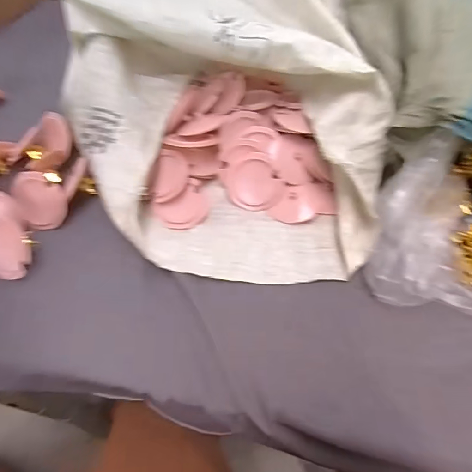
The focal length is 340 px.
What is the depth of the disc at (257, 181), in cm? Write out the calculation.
Edges: (237, 159), (267, 208)
Actual size ≈ 8.1 cm
Size in the image = √((267 - 237)² + (208 - 159)²) = 57 px
Distance = focal length · actual size / size in the image = 340 · 8.1 / 57 = 48.3 cm
